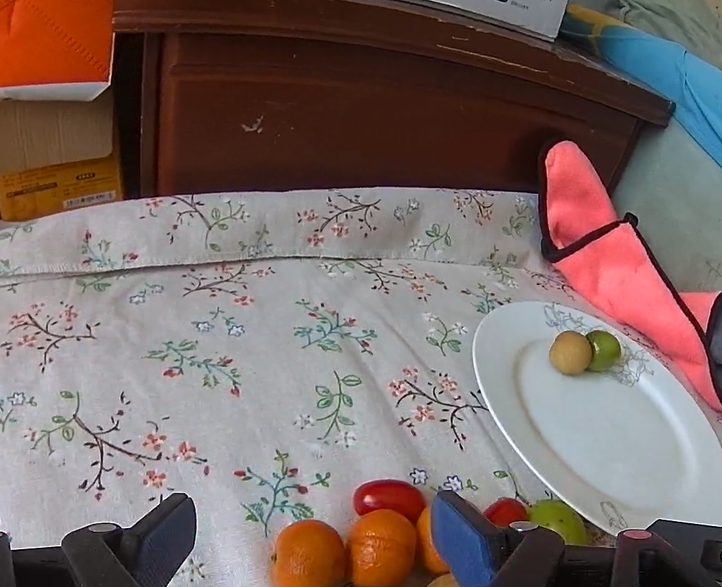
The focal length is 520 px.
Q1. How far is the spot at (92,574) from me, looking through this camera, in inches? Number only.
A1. 2.8

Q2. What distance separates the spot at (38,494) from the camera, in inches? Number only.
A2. 7.1

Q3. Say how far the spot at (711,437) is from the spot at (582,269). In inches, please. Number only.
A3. 7.2

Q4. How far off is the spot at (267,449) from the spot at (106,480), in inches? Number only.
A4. 3.0

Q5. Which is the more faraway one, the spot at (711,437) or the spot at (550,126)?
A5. spot at (550,126)

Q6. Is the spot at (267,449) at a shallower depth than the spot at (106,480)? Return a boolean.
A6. False

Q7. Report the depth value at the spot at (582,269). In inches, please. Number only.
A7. 17.0

